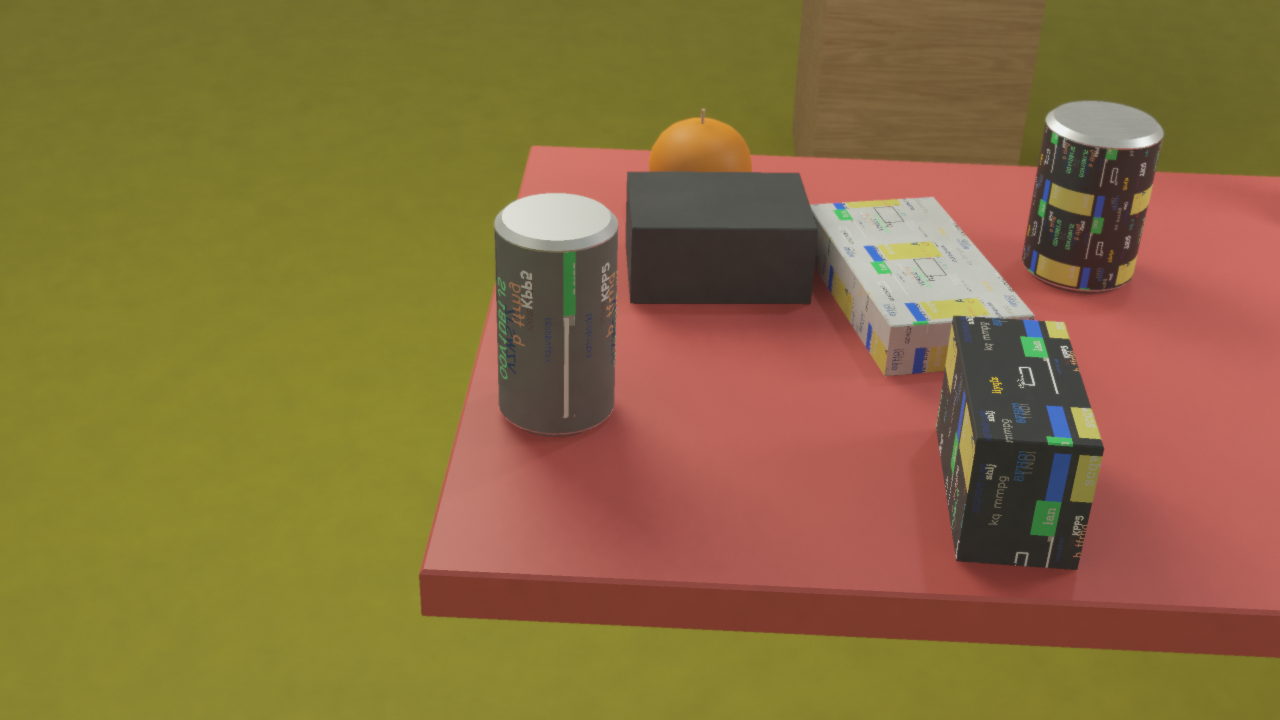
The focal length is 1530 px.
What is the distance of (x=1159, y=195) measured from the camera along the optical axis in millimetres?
1154

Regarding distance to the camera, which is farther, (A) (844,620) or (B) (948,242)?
(B) (948,242)

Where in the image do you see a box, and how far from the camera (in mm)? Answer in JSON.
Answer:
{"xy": [906, 279], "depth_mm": 950}

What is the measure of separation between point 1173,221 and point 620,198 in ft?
1.327

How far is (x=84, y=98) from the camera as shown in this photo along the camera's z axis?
3179mm

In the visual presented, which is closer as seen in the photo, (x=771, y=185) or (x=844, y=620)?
(x=844, y=620)

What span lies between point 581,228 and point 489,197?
6.704 ft

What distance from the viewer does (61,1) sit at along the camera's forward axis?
371.2 cm

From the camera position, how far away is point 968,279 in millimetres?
952

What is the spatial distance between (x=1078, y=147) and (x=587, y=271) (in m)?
0.358

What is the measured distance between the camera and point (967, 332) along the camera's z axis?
0.814 m

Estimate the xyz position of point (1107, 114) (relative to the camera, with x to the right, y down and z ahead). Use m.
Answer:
(0.305, -0.160, 0.995)

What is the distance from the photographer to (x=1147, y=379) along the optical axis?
0.923 m

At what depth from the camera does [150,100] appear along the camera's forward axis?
10.431 feet

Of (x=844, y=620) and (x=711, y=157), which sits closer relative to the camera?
(x=844, y=620)

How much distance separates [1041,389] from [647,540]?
0.212 meters

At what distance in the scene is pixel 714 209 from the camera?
3.227 feet

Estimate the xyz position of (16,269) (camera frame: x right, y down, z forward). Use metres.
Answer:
(-1.032, -0.150, 2.527)
